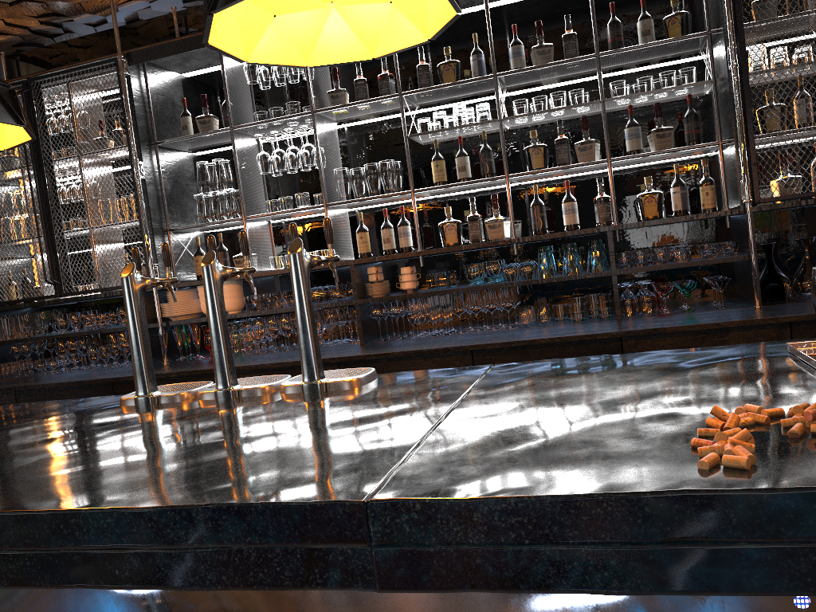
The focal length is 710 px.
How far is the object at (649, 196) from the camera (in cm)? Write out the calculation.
Endpoints: (647, 176), (651, 219)
Real span ≈ 24.6 cm
Span in pixels = √((651 - 647)² + (219 - 176)²) = 43 px
Depth = focal length · real span / span in pixels = 710 · 24.6 / 43 = 406.2 cm
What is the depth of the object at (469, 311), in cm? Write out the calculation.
Endpoints: (465, 292), (476, 331)
Real span ≈ 25.1 cm
Span in pixels = √((476 - 465)² + (331 - 292)²) = 41 px
Depth = focal length · real span / span in pixels = 710 · 25.1 / 41 = 434.7 cm
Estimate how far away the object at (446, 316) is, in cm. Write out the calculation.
Endpoints: (446, 294), (447, 334)
Real span ≈ 23.5 cm
Span in pixels = √((447 - 446)² + (334 - 294)²) = 40 px
Depth = focal length · real span / span in pixels = 710 · 23.5 / 40 = 417.1 cm
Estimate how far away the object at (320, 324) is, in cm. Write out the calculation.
Endpoints: (319, 308), (323, 344)
Real span ≈ 23.4 cm
Span in pixels = √((323 - 319)² + (344 - 308)²) = 36 px
Depth = focal length · real span / span in pixels = 710 · 23.4 / 36 = 461.5 cm
